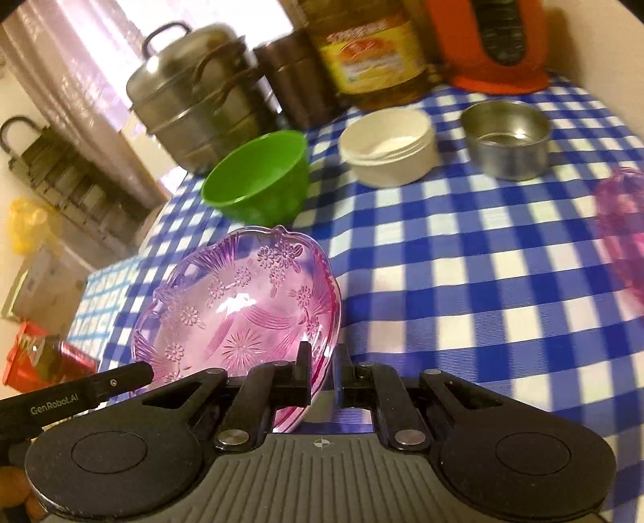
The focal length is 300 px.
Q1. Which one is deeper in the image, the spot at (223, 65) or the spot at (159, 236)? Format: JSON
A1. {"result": "spot at (159, 236)"}

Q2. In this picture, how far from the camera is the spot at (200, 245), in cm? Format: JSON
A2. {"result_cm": 43.6}

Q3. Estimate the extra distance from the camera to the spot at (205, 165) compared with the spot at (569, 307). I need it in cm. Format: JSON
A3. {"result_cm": 37.5}

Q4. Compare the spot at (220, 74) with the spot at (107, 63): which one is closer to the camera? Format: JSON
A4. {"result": "spot at (220, 74)"}

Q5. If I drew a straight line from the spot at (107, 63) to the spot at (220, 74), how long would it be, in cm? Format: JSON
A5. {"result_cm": 151.0}

